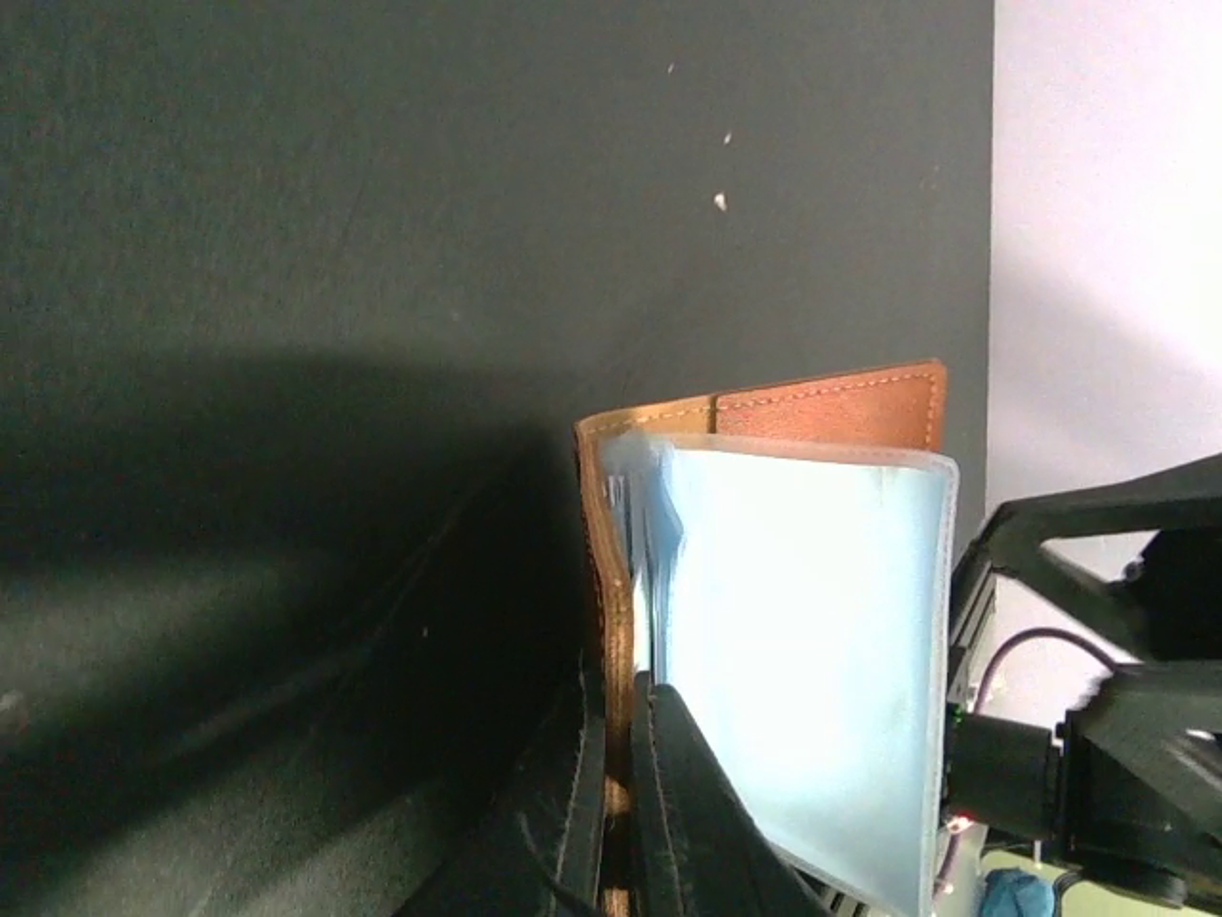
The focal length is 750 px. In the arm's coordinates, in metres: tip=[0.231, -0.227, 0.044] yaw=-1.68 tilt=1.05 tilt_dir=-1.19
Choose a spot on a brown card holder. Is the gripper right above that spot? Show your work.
Brown card holder: at (892, 405)
Where the gripper would land: (408, 670)
Gap right in the image: about 0.095 m
Gap up in the image: about 0.045 m
Image right, in the arm's axes = (cos(yaw), sin(yaw)) = (cos(-1.68), sin(-1.68)) = (-0.109, -0.994)
Image up, in the arm's axes = (-sin(yaw), cos(yaw)) = (0.994, -0.109)
Move = gap right * image right + gap up * image up = 0.095 * (-0.109, -0.994) + 0.045 * (0.994, -0.109) = (0.034, -0.099) m
Goal = tip + move = (0.231, -0.227) + (0.034, -0.099) = (0.265, -0.326) m
Length of the move = sqrt(0.034^2 + (-0.099)^2) = 0.105 m
Lined up (within 0.02 m)? 0.105 >= 0.02, so no
